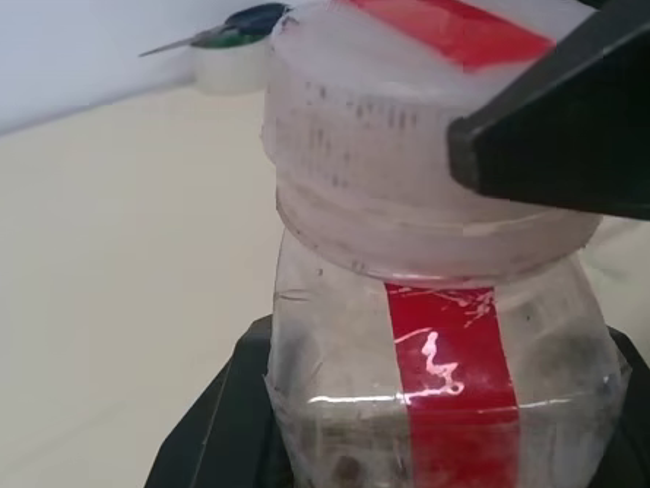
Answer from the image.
How far away does the bottle at [437, 472] sit from the point where this was shot?
=> about 58 millimeters
Depth estimate for the surface at [409, 447], please.
=> about 57 millimeters
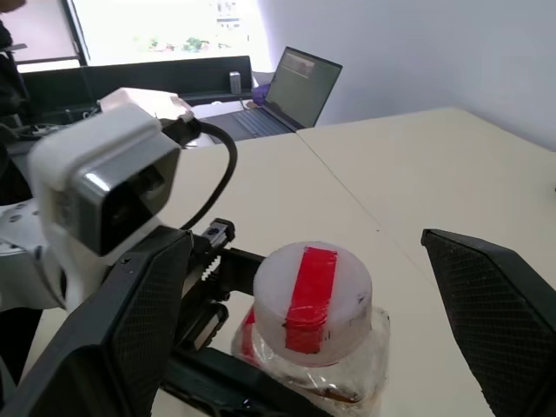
How far away does the surface at [23, 368] sit from the point where this was shot?
=> about 282 millimeters
Depth estimate for the surface at [518, 334], please.
=> about 64 millimeters
